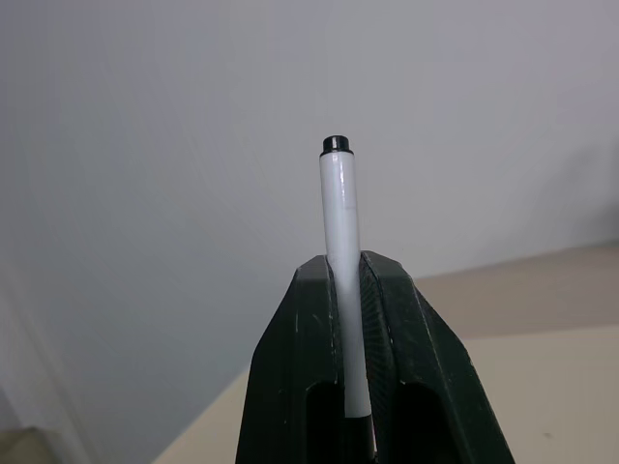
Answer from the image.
Q: From this vantage point, how far off is the surface at [150, 327]? A rough figure will do. Answer in a sentence.
A: The surface at [150, 327] lies at roughly 83 cm from the camera.
Q: If I drew a straight line from the surface at [198, 242] to the marker near [343, 280], how long would it be? A rough figure will do. Answer in a sentence.
A: The 3D distance between the surface at [198, 242] and the marker near [343, 280] comes to 70 cm.
Q: Say the depth of the surface at [198, 242]. A rough figure will do. Answer in a sentence.
A: The camera depth at the surface at [198, 242] is 75 cm.
Q: Guess how far the marker near [343, 280] is from the lens. A rough figure will do. Answer in a sentence.
A: Looking through the camera, the marker near [343, 280] is about 9 cm away.
Q: What is the distance between the camera and the surface at [96, 66]? A rough figure will do. Answer in a sentence.
A: The z-distance from the camera to the surface at [96, 66] is 76 cm.
